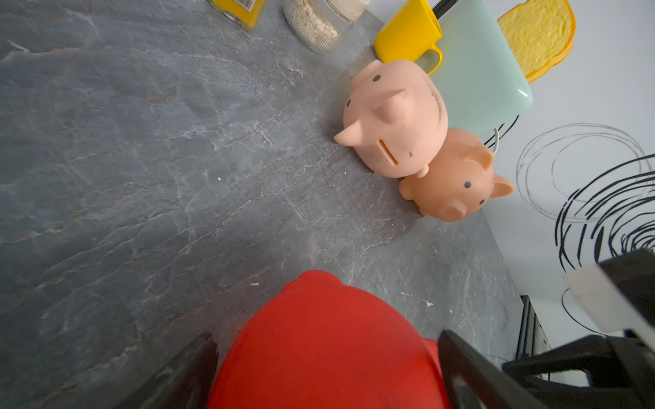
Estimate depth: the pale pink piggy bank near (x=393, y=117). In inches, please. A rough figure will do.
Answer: approximately 8 in
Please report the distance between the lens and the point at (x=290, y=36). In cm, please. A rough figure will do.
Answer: approximately 27 cm
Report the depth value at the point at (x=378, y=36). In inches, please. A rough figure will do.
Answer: approximately 17 in
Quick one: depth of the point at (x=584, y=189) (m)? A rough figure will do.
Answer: approximately 0.49 m
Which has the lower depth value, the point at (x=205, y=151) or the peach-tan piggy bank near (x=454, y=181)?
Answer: the point at (x=205, y=151)
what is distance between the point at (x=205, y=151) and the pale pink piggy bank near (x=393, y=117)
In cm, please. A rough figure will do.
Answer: approximately 16 cm
